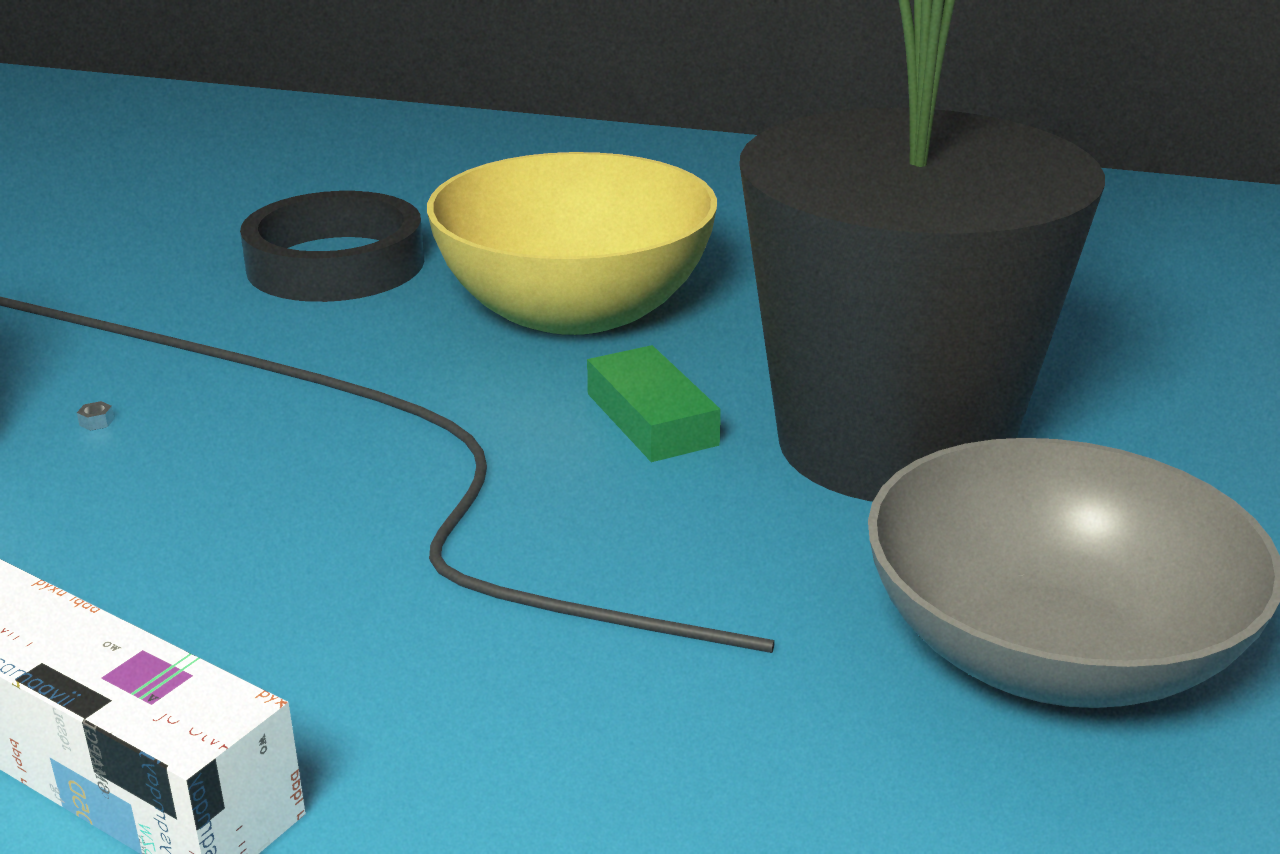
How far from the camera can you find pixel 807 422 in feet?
1.97

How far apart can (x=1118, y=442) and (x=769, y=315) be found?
17.0 cm

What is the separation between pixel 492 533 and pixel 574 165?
0.906 feet

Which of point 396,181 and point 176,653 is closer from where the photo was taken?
point 176,653

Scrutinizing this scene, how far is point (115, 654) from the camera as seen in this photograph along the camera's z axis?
0.45m

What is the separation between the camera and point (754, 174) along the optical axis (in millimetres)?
572

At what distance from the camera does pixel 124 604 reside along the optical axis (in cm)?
54.5

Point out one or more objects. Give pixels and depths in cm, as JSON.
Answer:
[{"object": "nut", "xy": [95, 415], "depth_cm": 65.2}]

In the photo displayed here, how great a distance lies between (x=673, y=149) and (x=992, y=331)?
1.481ft

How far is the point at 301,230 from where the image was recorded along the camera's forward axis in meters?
0.83

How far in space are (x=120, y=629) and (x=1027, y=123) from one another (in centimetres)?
67.0

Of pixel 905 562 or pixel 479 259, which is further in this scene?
pixel 479 259

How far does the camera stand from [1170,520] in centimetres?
54.3

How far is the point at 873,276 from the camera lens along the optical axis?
1.765 feet

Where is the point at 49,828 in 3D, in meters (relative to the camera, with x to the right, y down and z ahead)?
(-0.176, 0.120, 0.448)

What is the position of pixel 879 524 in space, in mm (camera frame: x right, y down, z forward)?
(82, 34, 518)

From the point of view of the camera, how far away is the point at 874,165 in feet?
1.90

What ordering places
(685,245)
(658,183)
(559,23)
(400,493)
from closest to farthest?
(400,493)
(685,245)
(658,183)
(559,23)
